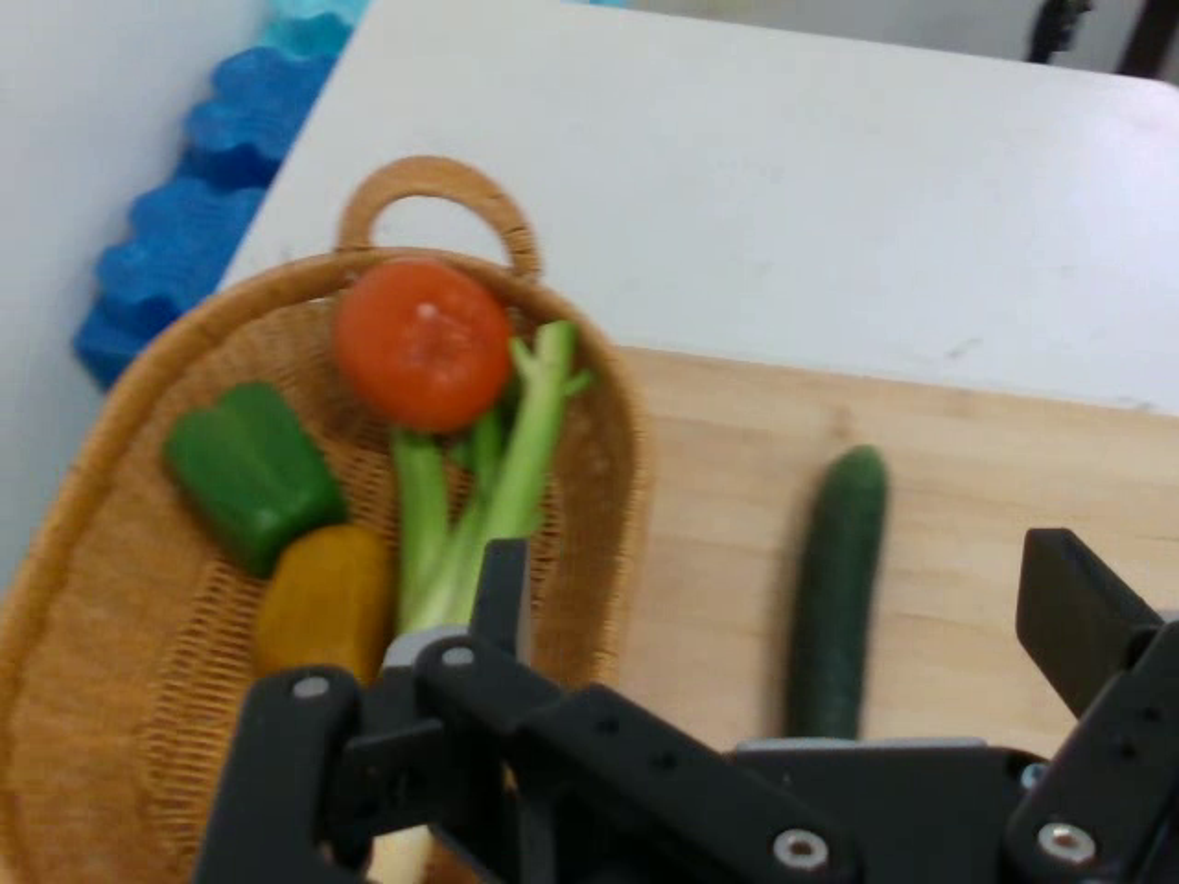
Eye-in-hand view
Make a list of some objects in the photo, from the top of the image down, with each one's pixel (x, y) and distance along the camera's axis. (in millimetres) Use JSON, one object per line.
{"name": "red tomato", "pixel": [424, 345], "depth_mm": 534}
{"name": "wooden cutting board", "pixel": [743, 452], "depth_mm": 603}
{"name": "green bell pepper", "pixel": [258, 481], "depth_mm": 520}
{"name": "green leafy vegetable stalk", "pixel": [441, 562], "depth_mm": 532}
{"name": "yellow bell pepper", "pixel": [330, 597], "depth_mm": 498}
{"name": "green cucumber", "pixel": [829, 628], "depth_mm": 509}
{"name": "wicker basket", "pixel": [126, 632], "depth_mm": 534}

